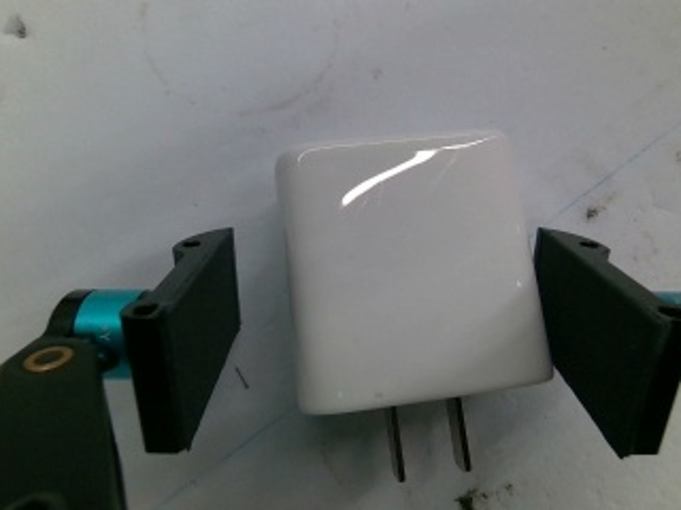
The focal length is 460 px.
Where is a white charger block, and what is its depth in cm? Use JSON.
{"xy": [420, 317], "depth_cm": 8.2}
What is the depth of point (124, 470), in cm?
9.6
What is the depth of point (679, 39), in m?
0.128
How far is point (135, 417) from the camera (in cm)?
9.6
